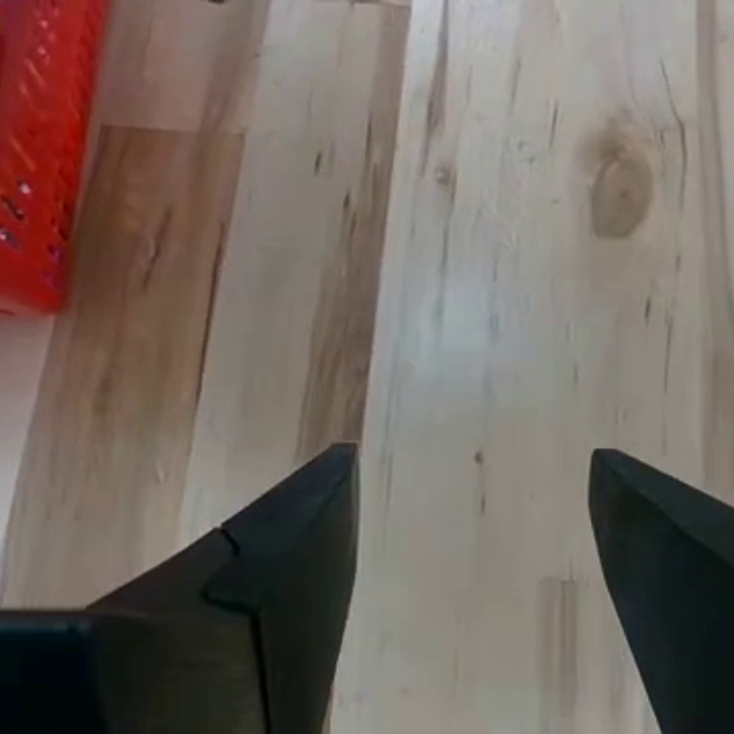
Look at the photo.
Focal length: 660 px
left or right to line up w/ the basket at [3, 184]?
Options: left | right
left
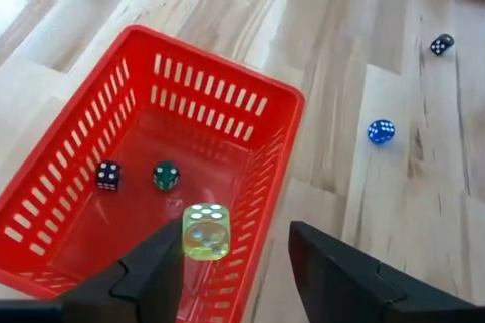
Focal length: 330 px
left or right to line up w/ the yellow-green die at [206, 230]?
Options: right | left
left
